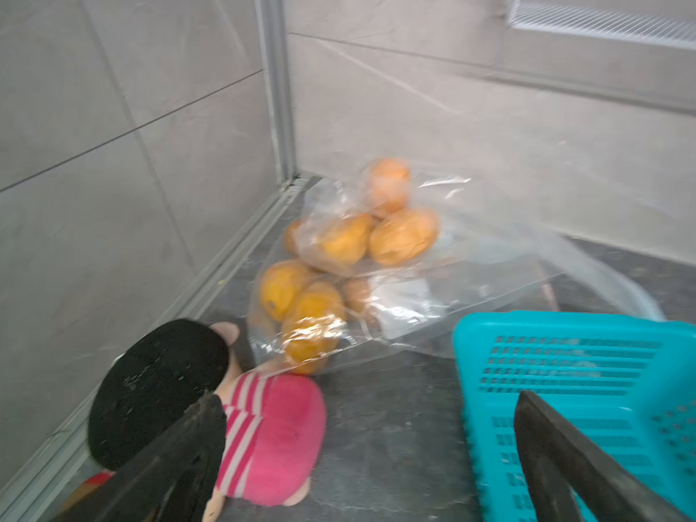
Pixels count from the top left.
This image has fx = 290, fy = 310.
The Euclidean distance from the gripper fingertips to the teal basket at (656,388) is 36 centimetres.
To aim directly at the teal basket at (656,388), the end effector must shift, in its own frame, down.
